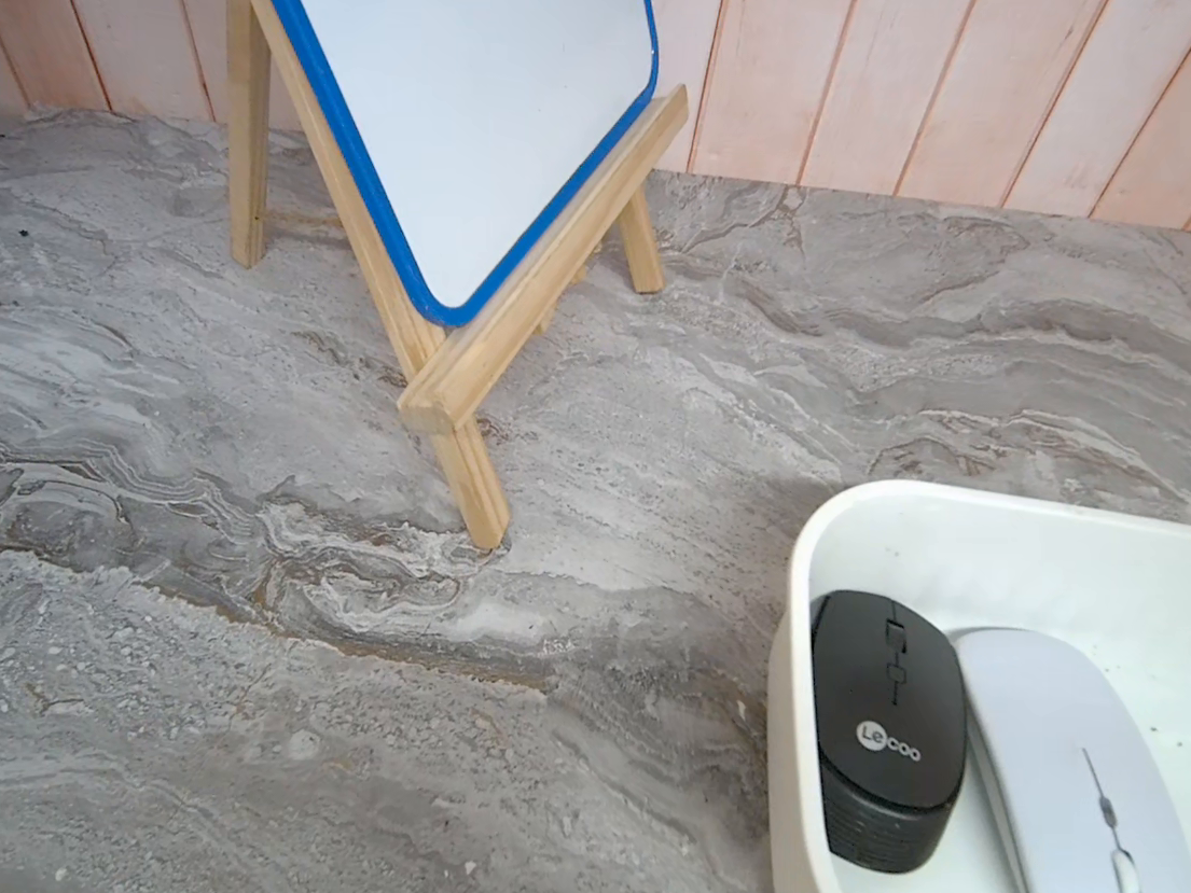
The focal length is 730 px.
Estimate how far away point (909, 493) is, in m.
0.25
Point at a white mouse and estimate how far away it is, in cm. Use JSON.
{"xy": [1085, 810], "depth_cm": 23.2}
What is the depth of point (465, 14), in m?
0.23
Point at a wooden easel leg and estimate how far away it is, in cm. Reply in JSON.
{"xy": [245, 106], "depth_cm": 30.8}
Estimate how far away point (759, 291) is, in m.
0.40
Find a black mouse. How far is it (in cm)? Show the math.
Pixel: (885, 667)
Edges: (883, 597), (901, 871)
Apparent size = √((901 - 883)² + (871 - 597)²) = 275 px
True size ≈ 8.9 cm
Depth = focal length · true size / apparent size = 730 · 8.9 / 275 = 23.6 cm
